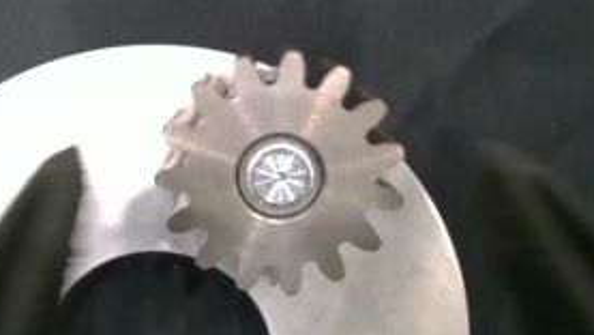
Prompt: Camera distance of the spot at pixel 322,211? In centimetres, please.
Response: It's about 11.1 cm away.

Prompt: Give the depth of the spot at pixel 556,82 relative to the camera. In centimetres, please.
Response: Somewhere near 15.3 cm.

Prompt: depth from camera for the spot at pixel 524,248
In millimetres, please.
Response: Depth: 108 mm.

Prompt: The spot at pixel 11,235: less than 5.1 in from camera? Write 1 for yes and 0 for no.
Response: 1

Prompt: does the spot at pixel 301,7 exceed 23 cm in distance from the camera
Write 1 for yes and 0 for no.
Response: 0

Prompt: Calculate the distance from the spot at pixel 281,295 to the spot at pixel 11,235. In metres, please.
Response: Close to 0.067 m.

